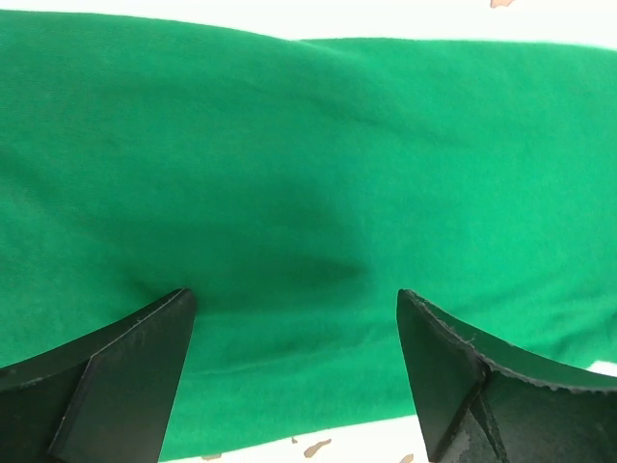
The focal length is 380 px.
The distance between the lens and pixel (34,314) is 129 mm.
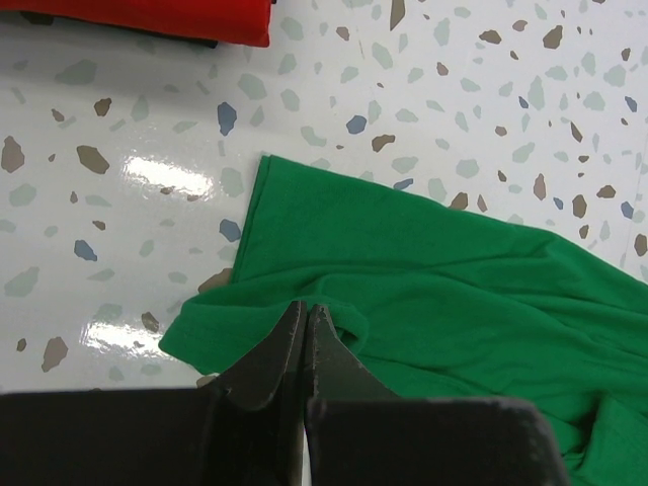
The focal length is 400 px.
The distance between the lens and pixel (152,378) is 244 mm.
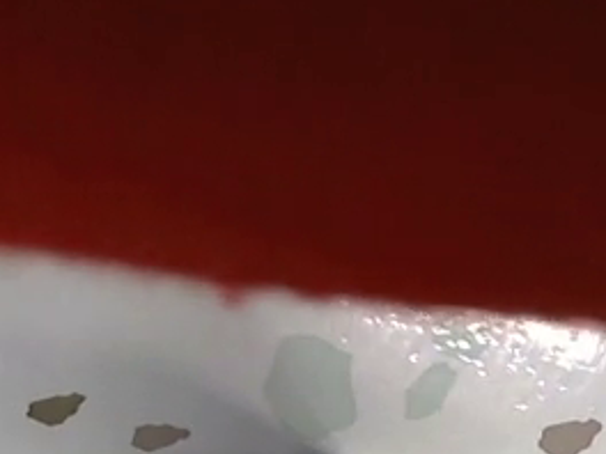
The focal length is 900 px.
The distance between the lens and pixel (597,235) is 137 mm.
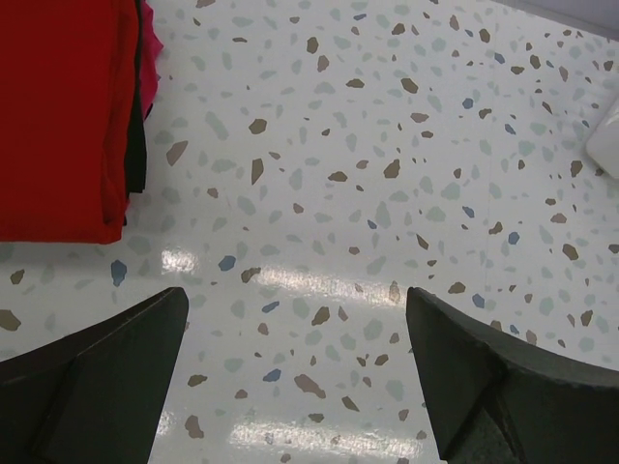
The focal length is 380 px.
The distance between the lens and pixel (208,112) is 356 mm.
